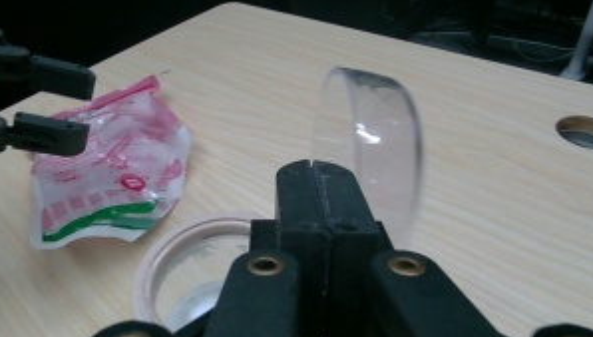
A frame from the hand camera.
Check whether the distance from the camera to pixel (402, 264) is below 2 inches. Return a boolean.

False

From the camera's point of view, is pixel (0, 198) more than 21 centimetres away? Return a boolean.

True

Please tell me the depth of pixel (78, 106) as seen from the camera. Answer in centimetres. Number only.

49.7

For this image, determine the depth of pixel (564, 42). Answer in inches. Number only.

68.4

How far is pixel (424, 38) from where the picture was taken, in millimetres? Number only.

1840

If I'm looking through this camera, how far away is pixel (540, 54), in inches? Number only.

66.7

